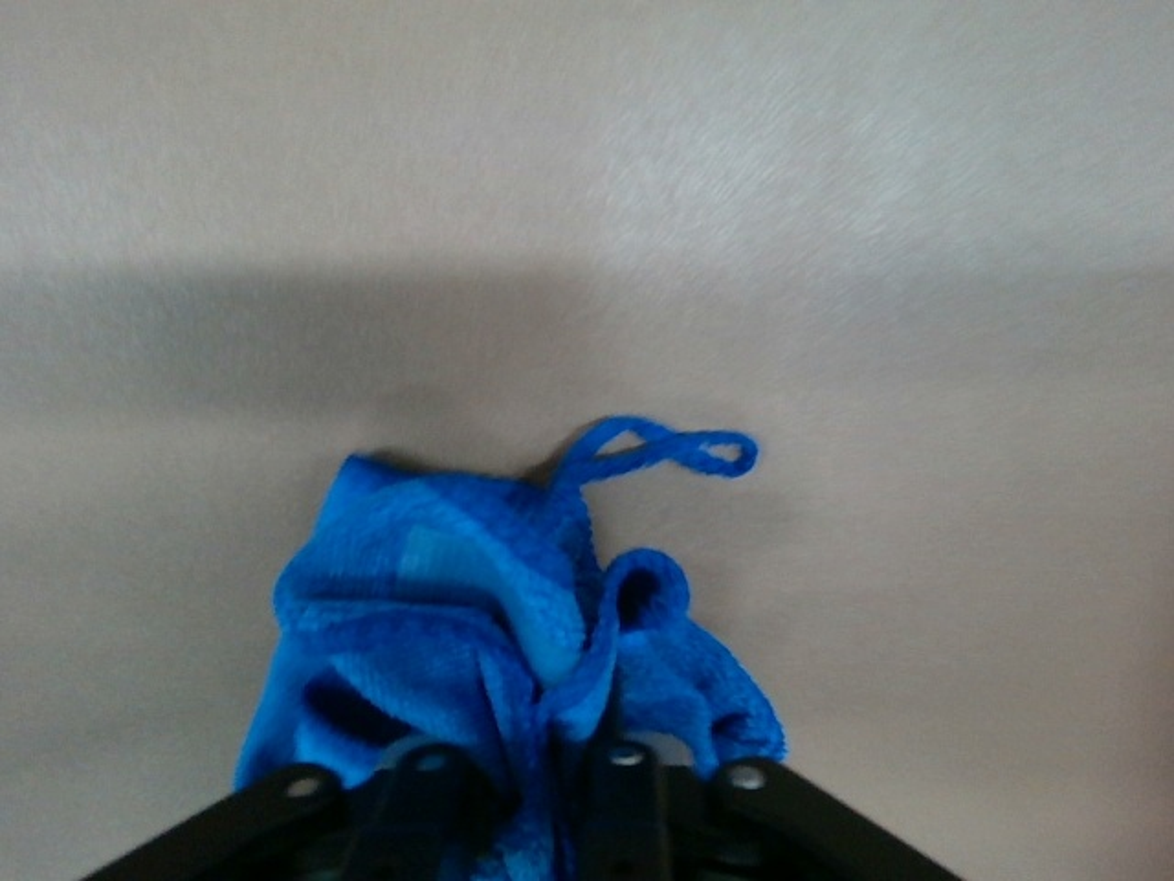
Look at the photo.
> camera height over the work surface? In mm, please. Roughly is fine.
146 mm
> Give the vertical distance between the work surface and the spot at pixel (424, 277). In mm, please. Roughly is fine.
0 mm
